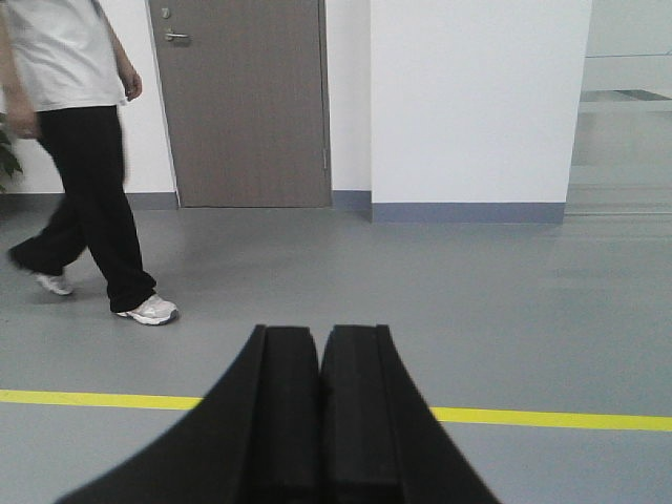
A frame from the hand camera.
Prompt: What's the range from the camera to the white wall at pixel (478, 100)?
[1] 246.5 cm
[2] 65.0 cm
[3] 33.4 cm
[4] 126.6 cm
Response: 1

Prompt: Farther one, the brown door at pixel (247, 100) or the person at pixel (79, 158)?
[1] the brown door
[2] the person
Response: 1

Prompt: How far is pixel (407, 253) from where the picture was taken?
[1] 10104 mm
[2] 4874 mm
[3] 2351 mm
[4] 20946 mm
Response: 3

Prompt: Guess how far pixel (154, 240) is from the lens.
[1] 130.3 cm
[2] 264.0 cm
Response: 2

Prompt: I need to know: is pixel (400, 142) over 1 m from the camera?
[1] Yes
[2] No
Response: 1

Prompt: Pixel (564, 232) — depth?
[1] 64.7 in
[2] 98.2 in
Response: 2

